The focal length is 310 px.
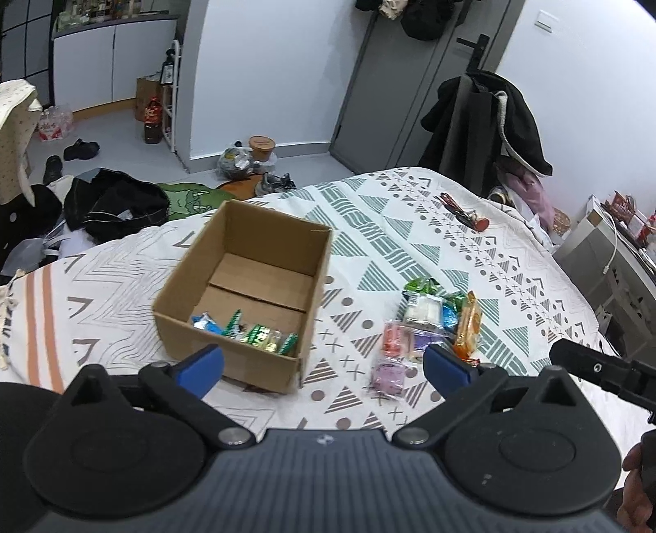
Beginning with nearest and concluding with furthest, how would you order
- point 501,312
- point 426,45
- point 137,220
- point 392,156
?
point 501,312
point 137,220
point 426,45
point 392,156

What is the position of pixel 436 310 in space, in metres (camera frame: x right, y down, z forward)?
(0.162, 0.052, 0.414)

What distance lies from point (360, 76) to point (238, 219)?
156.1cm

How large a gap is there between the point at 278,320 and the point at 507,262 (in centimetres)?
57.1

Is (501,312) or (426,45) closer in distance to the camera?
(501,312)

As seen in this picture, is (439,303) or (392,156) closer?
(439,303)

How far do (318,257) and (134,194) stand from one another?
0.85 m

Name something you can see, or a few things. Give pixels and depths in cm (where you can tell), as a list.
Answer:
- cardboard box [246, 304]
- patterned bedspread [512, 262]: 65.2 cm

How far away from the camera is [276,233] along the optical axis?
421 millimetres

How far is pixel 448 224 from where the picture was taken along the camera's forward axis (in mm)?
687

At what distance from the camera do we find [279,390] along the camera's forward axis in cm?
30.7

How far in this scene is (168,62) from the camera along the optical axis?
1.14 m

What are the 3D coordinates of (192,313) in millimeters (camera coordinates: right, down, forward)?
(-169, 51, 369)

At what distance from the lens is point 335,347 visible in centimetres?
39.2

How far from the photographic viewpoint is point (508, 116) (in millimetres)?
764

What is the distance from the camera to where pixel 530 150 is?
30.28 inches

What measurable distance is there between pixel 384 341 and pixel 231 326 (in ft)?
0.66

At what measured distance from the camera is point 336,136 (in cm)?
181.0
